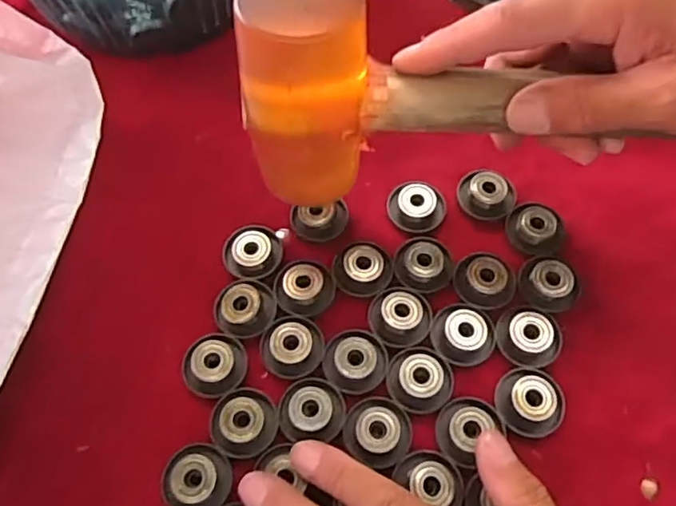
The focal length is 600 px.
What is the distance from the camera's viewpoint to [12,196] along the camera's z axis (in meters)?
0.356

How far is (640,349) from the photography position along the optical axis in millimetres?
309

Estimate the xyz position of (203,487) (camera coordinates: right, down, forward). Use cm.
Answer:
(-6.3, 10.9, 27.9)

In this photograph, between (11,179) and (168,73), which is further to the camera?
(168,73)

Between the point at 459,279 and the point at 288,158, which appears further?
the point at 459,279

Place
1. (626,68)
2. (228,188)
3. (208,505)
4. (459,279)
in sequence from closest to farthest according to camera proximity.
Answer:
(626,68) → (208,505) → (459,279) → (228,188)

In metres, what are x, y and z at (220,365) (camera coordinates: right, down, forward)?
(-0.060, 0.057, 0.303)

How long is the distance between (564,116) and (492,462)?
0.494ft

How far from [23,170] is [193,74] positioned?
0.124 meters

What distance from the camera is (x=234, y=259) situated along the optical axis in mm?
333

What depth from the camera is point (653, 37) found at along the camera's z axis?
22.1 centimetres

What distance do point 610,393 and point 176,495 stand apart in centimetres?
21.7

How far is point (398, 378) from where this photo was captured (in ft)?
0.987

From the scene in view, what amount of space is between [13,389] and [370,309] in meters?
0.184

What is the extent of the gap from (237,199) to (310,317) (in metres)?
0.095

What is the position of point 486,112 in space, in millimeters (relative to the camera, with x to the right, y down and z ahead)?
(65, -62, 262)

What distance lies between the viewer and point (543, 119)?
25.2 cm

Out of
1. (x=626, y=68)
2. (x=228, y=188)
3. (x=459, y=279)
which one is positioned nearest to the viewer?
(x=626, y=68)

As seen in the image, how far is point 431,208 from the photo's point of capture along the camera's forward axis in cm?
34.0

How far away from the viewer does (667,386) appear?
30.1cm

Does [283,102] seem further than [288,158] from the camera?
No

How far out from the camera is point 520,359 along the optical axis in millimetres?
306

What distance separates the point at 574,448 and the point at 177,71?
1.088 feet
